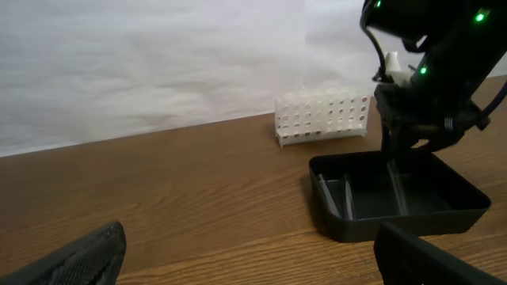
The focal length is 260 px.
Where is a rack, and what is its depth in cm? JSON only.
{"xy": [324, 117], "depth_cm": 49.4}
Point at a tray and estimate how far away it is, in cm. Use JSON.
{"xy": [444, 218], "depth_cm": 29.2}
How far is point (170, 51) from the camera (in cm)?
54.0
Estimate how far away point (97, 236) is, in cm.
8.2
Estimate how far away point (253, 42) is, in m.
0.572
